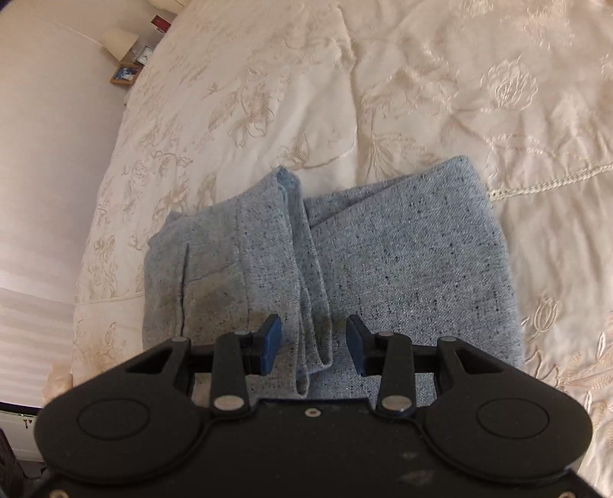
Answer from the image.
Prompt: Where along the depth axis is the spot at pixel (249, 66), counting from the camera? Use a full sentence.
Response: The estimated depth of the spot at pixel (249, 66) from the camera is 33.6 cm.

Prompt: I need the actual distance from the spot at pixel (249, 66) to the spot at pixel (502, 210), not the on-screen one. Use a full sentence.
Response: A straight line from the spot at pixel (249, 66) to the spot at pixel (502, 210) would be 37.7 cm long.

Prompt: Assess if the spot at pixel (423, 145) is at a larger distance from the camera than the spot at pixel (308, 115). (yes/no)
Response: no

Prompt: What is the distance between the camera and the spot at pixel (275, 269)? Use a full sentence.
Response: The range from the camera to the spot at pixel (275, 269) is 16.1 cm.

Prompt: Distance of the spot at pixel (449, 107) from the lens? Use a full sentence.
Response: The spot at pixel (449, 107) has a depth from the camera of 17.6 cm.

Prompt: Give the 3D distance separating the spot at pixel (311, 98) and the spot at pixel (449, 107). Use a full sentence.
Response: Going straight from the spot at pixel (311, 98) to the spot at pixel (449, 107) covers 13.8 cm.

Prompt: Taking the spot at pixel (502, 210) as the reference, how far behind it is the spot at pixel (311, 98) in depth? Use a full sentence.
Response: Depth-wise, the spot at pixel (311, 98) exceeds the spot at pixel (502, 210) by 11.2 cm.

